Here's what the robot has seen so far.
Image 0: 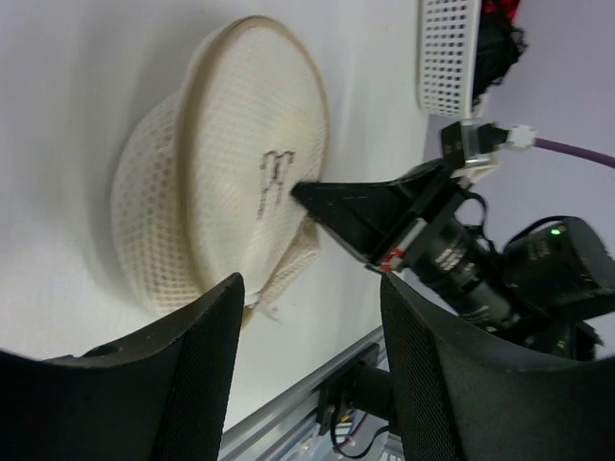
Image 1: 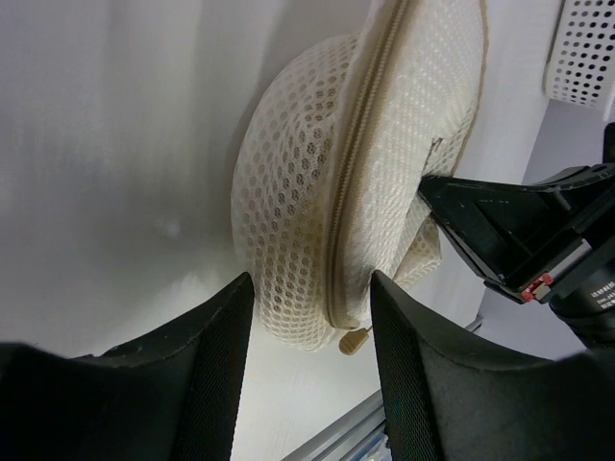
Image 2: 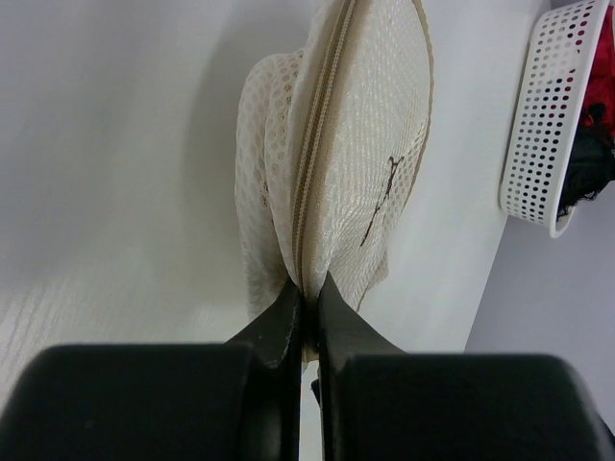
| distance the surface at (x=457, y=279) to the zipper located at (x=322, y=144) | 488 mm |
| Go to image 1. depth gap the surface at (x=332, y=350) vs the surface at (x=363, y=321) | 107 mm |
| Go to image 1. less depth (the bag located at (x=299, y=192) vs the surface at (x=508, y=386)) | the surface at (x=508, y=386) |
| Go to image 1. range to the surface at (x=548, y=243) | 225 mm |
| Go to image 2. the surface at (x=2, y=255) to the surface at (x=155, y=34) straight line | 108 mm |
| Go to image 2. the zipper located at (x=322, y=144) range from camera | 103 mm |
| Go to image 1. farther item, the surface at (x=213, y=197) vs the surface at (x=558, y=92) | the surface at (x=558, y=92) |
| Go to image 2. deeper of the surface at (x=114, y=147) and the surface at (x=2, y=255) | the surface at (x=114, y=147) |
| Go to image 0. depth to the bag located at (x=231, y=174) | 174 mm |
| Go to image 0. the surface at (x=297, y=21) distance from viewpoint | 303 mm |
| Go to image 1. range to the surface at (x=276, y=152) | 123 mm |
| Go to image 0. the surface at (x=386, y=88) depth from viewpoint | 500 mm |
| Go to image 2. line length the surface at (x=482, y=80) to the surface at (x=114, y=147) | 431 mm |
